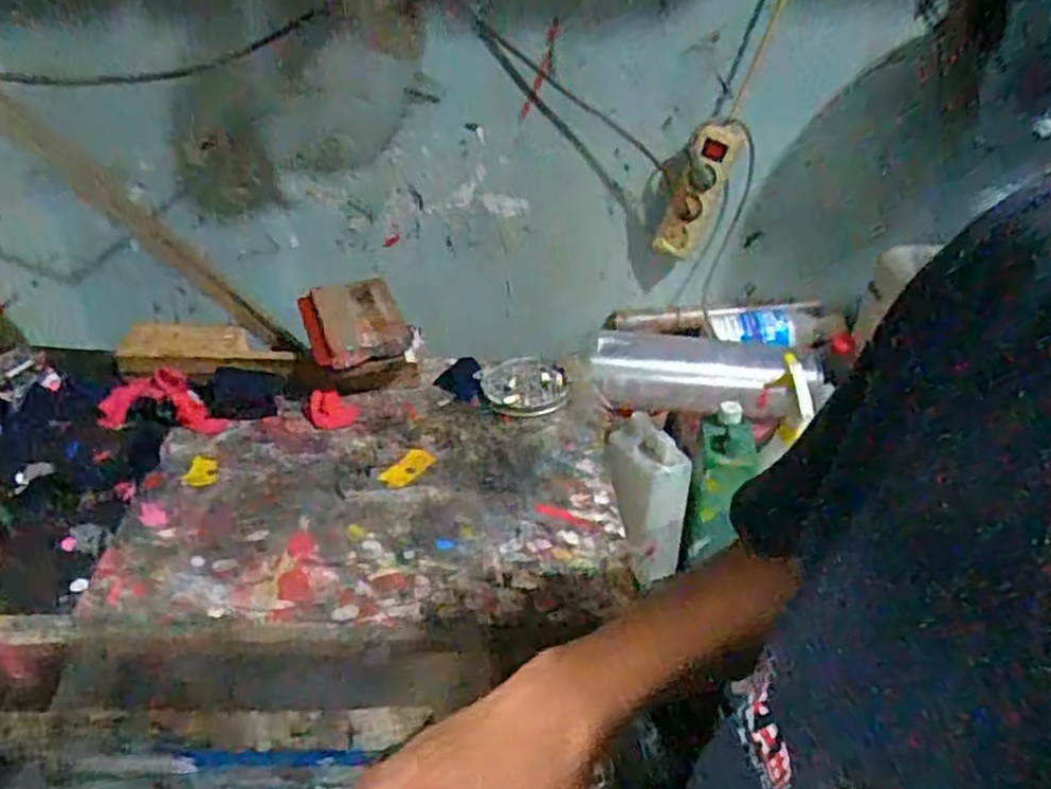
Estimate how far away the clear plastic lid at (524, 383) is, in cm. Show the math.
Opposite edges: (479, 387), (568, 387)
True span ≈ 9.9 cm
Apparent span = 568 − 479 = 89 px
Focal length ≈ 750 px
Distance from the camera = focal length × true span ÷ apparent span = 750 × 9.9 ÷ 89 = 83.4 cm
